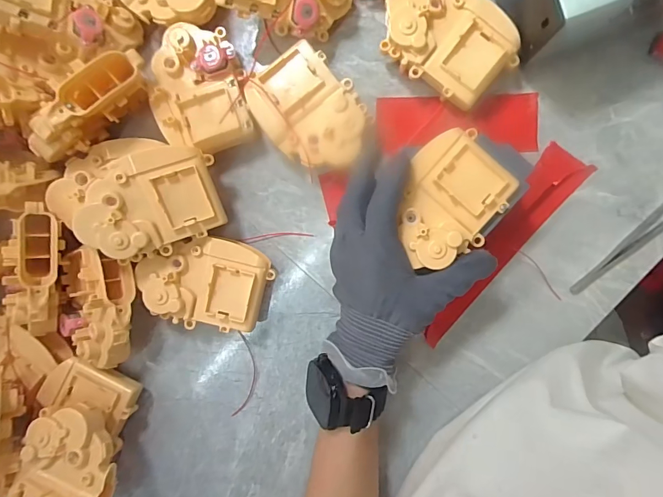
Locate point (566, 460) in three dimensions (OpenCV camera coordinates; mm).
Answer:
(148, 134, 252)

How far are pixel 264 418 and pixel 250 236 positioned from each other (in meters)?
0.158

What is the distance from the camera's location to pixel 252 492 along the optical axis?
366 millimetres

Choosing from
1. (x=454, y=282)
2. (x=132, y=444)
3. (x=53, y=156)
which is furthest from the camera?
(x=132, y=444)

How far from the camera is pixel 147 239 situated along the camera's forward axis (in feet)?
0.988

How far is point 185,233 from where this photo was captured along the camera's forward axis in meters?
0.315

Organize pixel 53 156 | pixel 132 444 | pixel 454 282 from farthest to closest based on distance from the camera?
pixel 132 444
pixel 53 156
pixel 454 282

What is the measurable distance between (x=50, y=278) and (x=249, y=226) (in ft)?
0.485

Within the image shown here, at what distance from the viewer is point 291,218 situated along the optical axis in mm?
348

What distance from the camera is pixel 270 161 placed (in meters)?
0.346

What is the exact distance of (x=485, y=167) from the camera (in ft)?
0.909

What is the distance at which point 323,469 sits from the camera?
1.005 ft

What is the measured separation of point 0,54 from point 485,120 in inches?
14.33

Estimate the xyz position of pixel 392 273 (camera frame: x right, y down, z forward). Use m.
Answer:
(0.041, 0.017, 0.277)

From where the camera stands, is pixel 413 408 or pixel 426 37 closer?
pixel 426 37

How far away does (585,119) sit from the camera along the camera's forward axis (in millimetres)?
324

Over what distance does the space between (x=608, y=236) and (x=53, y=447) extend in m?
0.451

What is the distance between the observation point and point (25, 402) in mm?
321

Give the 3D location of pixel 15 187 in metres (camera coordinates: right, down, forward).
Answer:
(-0.225, -0.044, 0.306)

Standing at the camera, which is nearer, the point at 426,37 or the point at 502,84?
the point at 426,37

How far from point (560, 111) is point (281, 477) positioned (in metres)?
0.389

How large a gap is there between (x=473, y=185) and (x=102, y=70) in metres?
0.271
